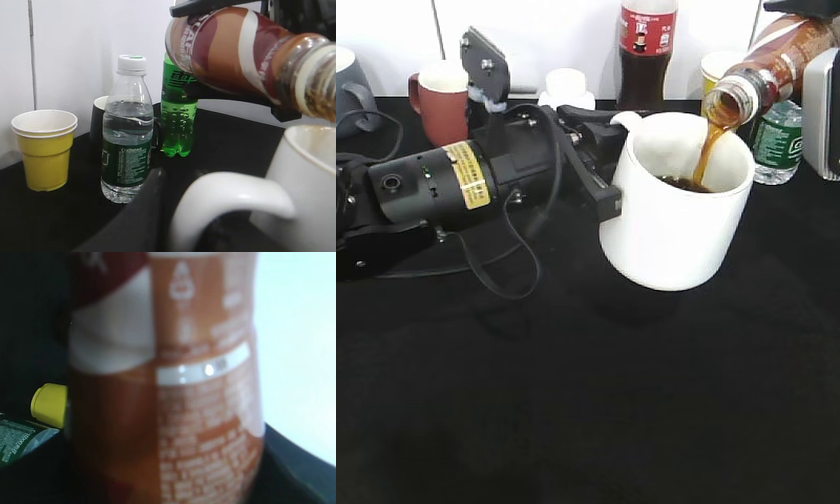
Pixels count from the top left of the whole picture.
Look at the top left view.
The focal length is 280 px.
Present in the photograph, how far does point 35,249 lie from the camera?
272mm

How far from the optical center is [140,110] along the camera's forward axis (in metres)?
0.322

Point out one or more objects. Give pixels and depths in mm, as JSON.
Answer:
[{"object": "green bottle", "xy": [178, 115], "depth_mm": 465}]

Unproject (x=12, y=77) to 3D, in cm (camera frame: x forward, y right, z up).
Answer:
(37.7, -20.6, 6.5)

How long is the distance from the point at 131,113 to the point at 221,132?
0.321 m

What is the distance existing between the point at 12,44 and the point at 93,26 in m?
0.153

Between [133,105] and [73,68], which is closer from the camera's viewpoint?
[133,105]

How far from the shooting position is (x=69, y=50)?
1.479 feet

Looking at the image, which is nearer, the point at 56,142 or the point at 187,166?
the point at 56,142

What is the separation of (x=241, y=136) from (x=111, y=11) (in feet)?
1.173

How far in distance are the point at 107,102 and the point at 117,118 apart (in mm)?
27

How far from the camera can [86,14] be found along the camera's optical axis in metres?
0.464

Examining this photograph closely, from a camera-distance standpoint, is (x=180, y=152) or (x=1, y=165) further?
(x=180, y=152)

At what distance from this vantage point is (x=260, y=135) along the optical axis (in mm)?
605

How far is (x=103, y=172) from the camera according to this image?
347 mm

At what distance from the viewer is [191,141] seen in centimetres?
49.6

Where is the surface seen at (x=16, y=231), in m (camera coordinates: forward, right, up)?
(0.291, -0.152, -0.105)

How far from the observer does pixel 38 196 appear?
1.130 ft
